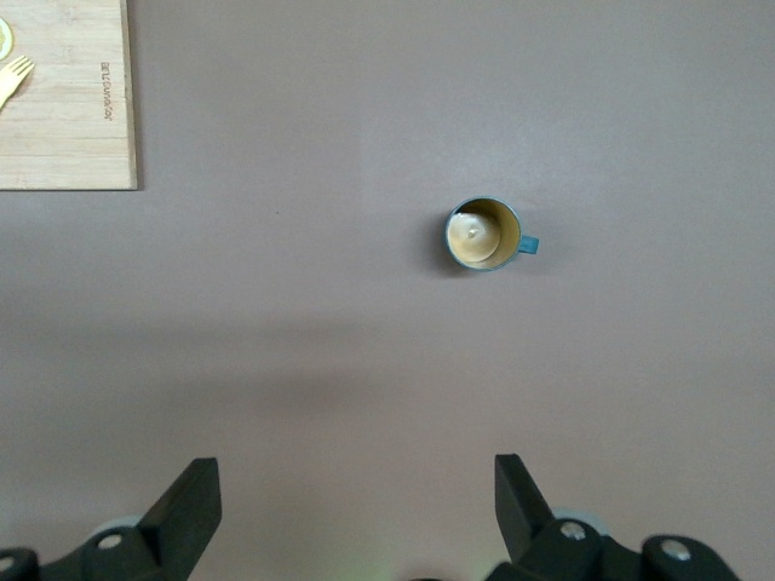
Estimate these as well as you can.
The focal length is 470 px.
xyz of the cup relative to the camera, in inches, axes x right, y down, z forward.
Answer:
(4.6, -3.0, 23.5)
